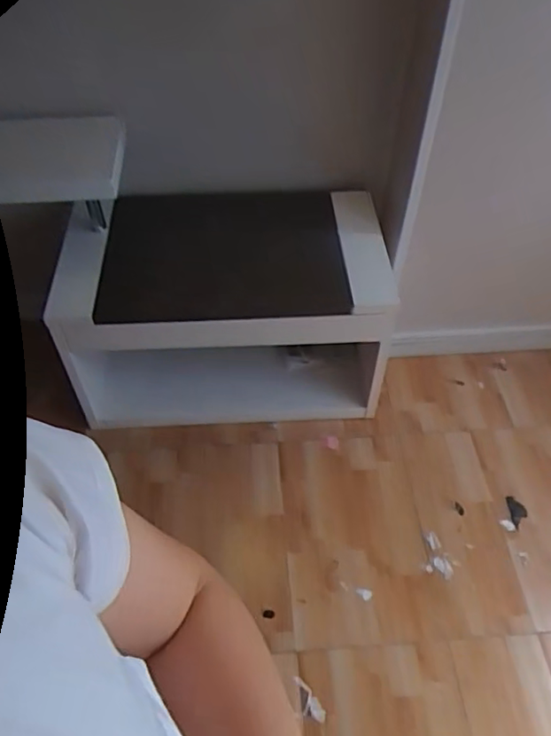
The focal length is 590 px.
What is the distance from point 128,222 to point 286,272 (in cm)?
45.0

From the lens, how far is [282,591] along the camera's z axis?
1.470 metres

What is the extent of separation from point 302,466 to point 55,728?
1388 millimetres

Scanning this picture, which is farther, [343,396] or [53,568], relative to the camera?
[343,396]

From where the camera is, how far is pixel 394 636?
1.383m

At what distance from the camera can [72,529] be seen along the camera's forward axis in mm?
304

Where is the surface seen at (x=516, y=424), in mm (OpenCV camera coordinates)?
(706, 165, 1722)

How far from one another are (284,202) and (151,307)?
451mm

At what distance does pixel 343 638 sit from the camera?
4.567ft

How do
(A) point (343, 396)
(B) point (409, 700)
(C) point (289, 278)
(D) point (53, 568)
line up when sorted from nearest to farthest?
(D) point (53, 568)
(B) point (409, 700)
(C) point (289, 278)
(A) point (343, 396)

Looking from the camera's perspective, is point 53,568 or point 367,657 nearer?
point 53,568

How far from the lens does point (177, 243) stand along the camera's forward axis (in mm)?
1593

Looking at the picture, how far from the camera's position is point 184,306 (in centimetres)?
159.6

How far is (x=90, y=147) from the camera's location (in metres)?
1.341

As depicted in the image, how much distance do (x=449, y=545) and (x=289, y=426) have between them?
0.538m

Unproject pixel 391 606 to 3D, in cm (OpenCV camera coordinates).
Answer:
(27.9, 57.5, 141.8)

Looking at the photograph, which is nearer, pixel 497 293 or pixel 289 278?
pixel 289 278

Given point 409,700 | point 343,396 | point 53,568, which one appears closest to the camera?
point 53,568

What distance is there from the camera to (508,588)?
1.442 m

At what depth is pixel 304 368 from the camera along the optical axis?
177.8 centimetres

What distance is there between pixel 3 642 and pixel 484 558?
4.759ft

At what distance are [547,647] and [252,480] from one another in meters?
0.813

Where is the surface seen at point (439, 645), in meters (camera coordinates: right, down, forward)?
(0.383, 0.645, 1.371)
